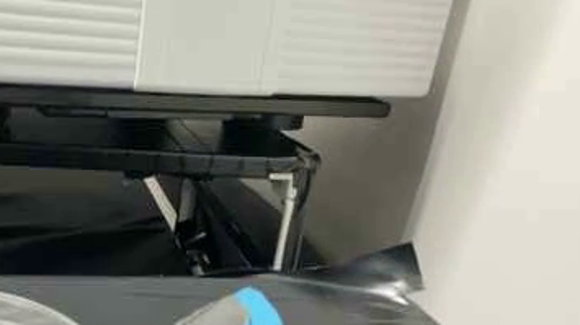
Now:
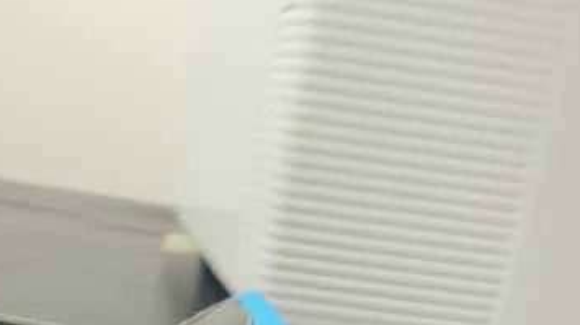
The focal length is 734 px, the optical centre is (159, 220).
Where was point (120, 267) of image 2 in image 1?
out of view
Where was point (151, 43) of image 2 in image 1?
out of view
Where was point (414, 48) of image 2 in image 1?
out of view
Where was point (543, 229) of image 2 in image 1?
out of view
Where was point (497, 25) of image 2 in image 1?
out of view
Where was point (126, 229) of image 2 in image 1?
out of view
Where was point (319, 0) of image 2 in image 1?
out of view
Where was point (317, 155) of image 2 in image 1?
out of view
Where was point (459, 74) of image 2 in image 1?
out of view
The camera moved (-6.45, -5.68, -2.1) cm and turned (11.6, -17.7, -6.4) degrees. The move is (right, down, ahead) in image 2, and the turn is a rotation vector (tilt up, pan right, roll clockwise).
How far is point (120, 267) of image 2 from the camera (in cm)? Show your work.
Same point in image 1: out of view, so can't triangulate
Estimated depth ≈ 64.7 cm
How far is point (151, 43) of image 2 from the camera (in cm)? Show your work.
Same point in image 1: out of view, so can't triangulate
Estimated depth ≈ 105.9 cm
